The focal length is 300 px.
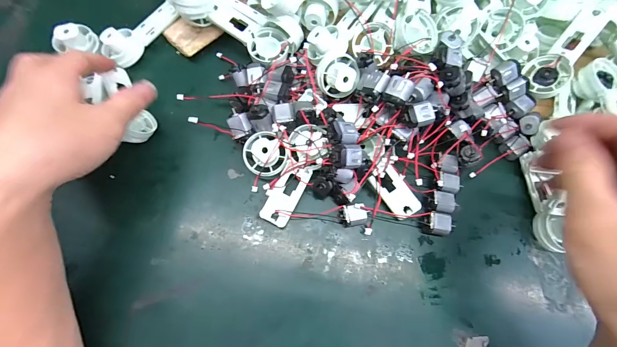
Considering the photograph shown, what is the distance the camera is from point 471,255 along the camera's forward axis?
27.1 cm

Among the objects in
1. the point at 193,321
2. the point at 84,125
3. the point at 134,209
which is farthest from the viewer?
the point at 134,209

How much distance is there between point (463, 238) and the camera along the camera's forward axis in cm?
27.4

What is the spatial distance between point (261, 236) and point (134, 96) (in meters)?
0.156

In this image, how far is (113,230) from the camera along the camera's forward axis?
0.862ft

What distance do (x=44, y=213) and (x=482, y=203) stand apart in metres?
0.338

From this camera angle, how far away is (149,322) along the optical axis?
0.795ft

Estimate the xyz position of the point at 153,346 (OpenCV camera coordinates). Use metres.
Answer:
(-0.123, 0.137, 0.237)

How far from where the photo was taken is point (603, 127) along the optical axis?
6.86 inches

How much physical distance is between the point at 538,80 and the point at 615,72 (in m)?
0.065

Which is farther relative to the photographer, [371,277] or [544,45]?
[544,45]

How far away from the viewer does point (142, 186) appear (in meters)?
0.279

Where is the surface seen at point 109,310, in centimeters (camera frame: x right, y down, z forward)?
(-16.1, 11.1, 24.3)

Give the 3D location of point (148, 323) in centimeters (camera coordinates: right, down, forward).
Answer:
(-12.9, 12.1, 24.2)

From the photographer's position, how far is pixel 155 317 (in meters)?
0.244

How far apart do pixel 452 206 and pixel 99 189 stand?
32.0cm

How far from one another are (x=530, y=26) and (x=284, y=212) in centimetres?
31.6

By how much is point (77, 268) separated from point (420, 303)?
0.291 metres

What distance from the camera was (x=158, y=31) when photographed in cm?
32.3

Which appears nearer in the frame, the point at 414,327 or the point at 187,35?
the point at 414,327

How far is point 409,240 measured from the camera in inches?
10.79

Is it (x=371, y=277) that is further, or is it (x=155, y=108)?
(x=155, y=108)

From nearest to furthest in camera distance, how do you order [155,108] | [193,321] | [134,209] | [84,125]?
[84,125]
[193,321]
[134,209]
[155,108]
